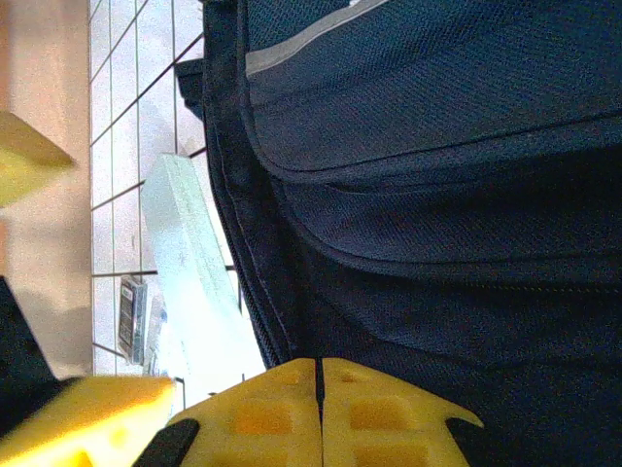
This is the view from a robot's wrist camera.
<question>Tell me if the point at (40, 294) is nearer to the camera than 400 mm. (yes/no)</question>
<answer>No.</answer>
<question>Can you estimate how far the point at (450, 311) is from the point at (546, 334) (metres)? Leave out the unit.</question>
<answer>0.023</answer>
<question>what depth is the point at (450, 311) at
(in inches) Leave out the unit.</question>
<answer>4.2</answer>
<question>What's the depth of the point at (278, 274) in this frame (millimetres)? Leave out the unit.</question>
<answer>142</answer>
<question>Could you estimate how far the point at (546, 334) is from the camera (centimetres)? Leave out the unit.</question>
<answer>9.3</answer>
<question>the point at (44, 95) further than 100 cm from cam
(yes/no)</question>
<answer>No.</answer>
